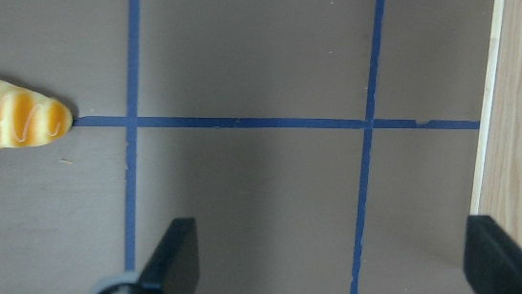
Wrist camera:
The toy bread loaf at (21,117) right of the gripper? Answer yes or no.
no
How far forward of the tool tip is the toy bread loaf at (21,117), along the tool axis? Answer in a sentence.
The forward offset of the toy bread loaf at (21,117) from the gripper's fingertips along the gripper's pointing direction is 21.7 cm.
